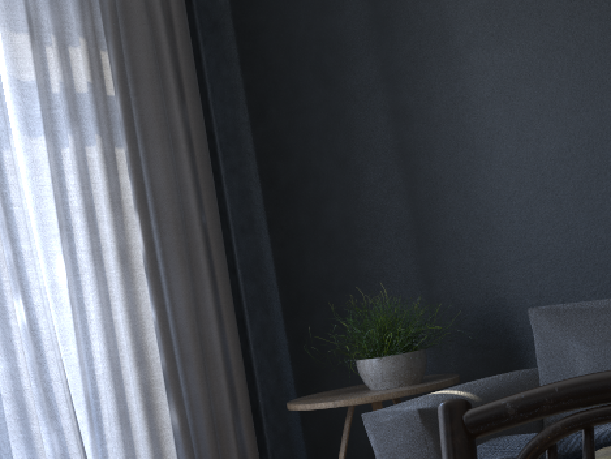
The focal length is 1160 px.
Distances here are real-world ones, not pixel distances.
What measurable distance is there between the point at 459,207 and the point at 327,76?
0.76m

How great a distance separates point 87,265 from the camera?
383 cm

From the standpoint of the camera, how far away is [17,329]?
351cm

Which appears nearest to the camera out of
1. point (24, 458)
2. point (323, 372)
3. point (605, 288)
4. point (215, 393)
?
point (24, 458)

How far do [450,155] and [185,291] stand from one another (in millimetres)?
1070

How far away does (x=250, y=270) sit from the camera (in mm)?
4726

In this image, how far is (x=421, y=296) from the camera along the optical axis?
4.24 meters

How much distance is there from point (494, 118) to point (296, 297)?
3.62 feet

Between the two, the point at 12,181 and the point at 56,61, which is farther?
the point at 56,61

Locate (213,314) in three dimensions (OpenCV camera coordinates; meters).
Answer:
(-0.34, 0.32, 4.26)

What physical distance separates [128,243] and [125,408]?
0.57m

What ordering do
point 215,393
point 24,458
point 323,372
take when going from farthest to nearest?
point 323,372 → point 215,393 → point 24,458

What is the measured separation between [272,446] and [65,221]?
144 cm

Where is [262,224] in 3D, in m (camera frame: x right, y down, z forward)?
(-0.17, -0.02, 4.68)

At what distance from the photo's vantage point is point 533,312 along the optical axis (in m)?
3.64

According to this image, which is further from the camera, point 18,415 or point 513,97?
point 513,97

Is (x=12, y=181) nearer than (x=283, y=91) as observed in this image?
Yes

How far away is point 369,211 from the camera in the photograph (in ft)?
14.3

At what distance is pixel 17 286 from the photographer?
141 inches

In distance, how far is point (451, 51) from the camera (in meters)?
4.12

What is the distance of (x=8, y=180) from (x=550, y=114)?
180cm

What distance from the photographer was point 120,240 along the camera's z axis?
13.2ft

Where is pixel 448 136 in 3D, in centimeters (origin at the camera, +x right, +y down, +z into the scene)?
(51, -33, 415)
